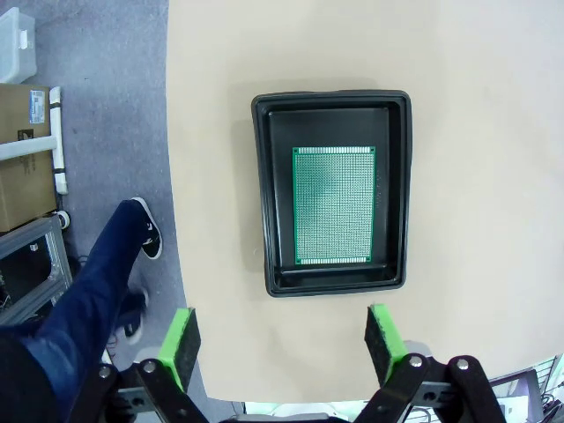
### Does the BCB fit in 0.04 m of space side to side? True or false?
False

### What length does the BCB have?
About 0.119 m

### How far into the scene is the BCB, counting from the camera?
About 0.309 m

